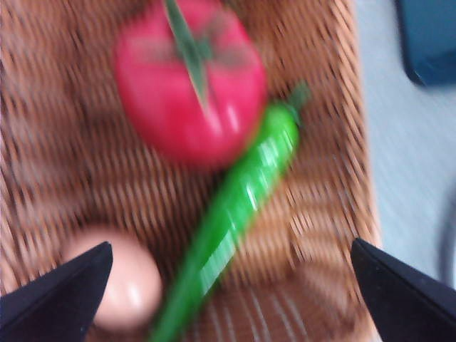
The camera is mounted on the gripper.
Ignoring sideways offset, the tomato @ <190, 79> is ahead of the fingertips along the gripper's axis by 4.4 cm.
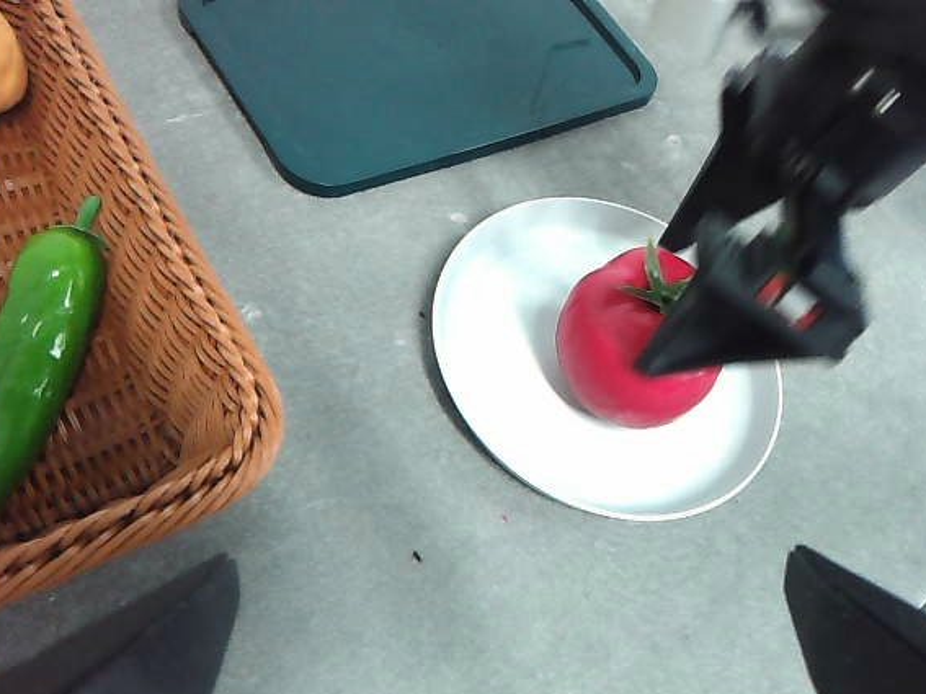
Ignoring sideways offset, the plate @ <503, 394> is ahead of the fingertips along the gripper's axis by 23.1 cm.
